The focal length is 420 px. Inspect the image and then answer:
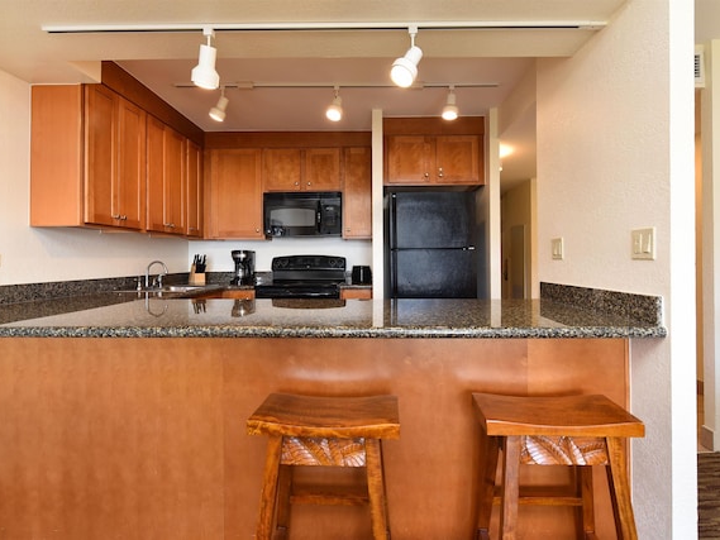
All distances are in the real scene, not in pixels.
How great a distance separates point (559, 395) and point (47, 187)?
2.60 meters

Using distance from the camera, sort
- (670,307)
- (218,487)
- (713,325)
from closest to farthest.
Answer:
(670,307), (218,487), (713,325)

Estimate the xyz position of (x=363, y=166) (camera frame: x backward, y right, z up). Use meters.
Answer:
(-3.79, 0.04, 0.93)

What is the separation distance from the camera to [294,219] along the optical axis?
380 cm

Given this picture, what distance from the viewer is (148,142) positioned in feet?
9.61

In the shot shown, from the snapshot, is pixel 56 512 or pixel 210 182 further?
pixel 210 182

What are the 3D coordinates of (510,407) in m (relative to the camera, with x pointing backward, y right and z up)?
(-1.20, 0.43, -0.39)

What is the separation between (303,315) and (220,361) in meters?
0.32

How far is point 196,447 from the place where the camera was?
1459 millimetres

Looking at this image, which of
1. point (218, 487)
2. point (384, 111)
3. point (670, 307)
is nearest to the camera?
point (670, 307)

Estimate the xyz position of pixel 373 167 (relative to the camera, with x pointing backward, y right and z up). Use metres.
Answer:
(-3.31, 0.11, 0.80)

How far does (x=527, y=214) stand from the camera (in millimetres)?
5991

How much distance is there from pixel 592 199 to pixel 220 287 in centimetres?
283

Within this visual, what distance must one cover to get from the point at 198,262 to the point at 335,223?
4.66 ft

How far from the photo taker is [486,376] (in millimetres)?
1415

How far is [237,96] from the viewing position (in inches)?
119

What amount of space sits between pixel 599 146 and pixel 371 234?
7.74 ft

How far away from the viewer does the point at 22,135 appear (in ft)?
7.29

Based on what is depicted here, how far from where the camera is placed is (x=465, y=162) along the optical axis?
3.47 m

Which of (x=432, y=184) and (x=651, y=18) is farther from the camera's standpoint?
(x=432, y=184)

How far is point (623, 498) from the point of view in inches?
42.6

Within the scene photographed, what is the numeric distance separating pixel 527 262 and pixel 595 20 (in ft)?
16.1

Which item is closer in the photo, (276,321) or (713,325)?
(276,321)
